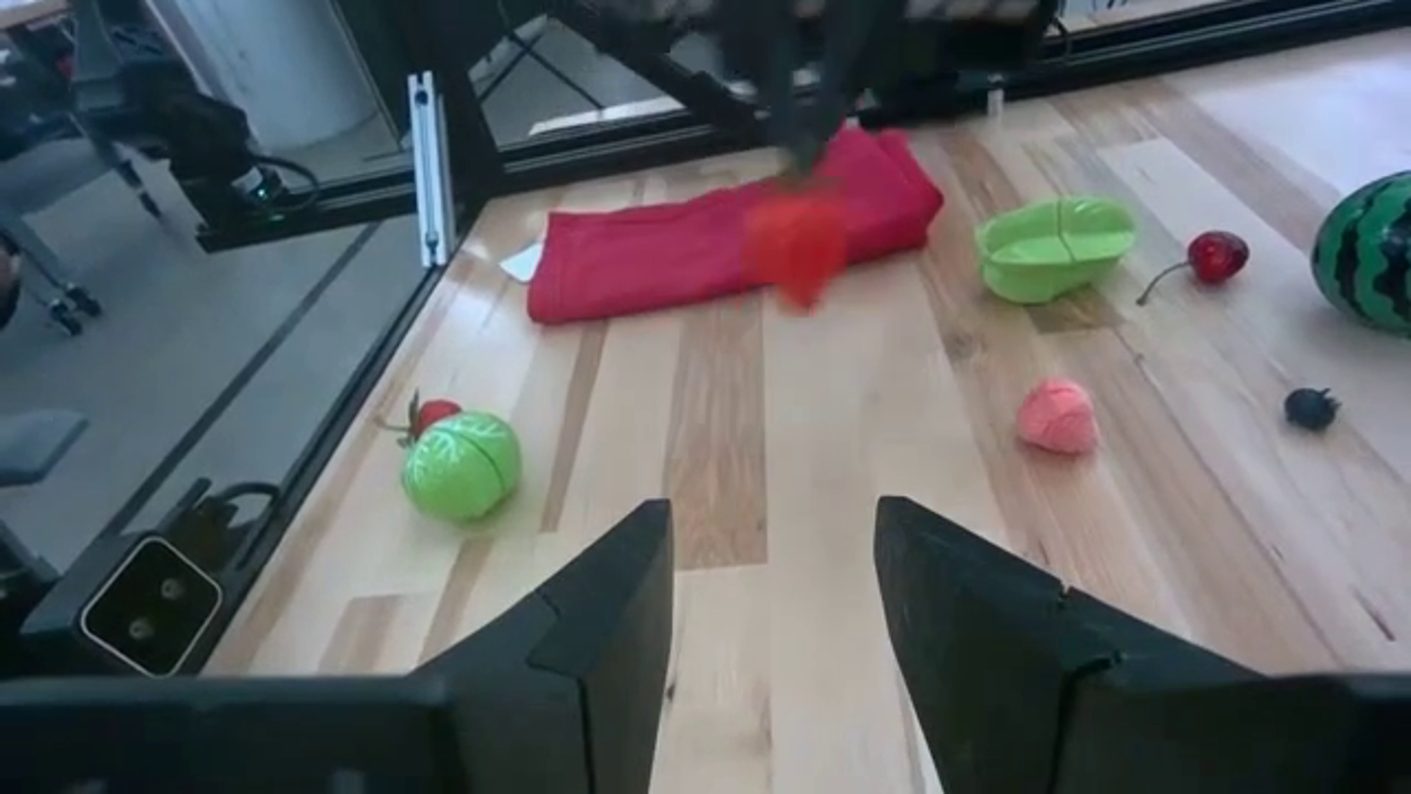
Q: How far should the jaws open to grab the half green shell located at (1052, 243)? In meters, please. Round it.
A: 0.05 m
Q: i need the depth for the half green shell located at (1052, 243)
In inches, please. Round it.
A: 13 in
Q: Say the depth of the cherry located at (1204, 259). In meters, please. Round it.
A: 0.33 m
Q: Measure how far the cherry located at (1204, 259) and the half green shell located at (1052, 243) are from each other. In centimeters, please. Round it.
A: 7 cm
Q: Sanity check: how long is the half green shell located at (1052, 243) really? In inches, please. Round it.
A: 3 in
